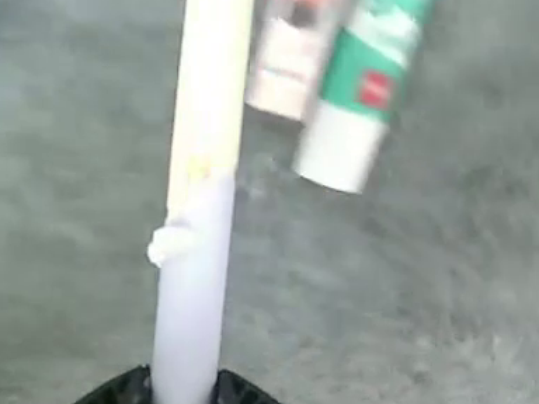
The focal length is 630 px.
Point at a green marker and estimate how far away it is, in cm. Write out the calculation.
Position in the image: (345, 129)
Opposite edges: (332, 50), (402, 75)
Size in pixels = sqrt((402 - 332)^2 + (75 - 50)^2) = 74 px
Real size ≈ 2.2 cm
Depth = focal length * real size / size in pixels = 630 * 2.2 / 74 = 18.7 cm
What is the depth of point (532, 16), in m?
0.187
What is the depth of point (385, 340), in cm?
22.8
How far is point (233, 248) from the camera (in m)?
0.212
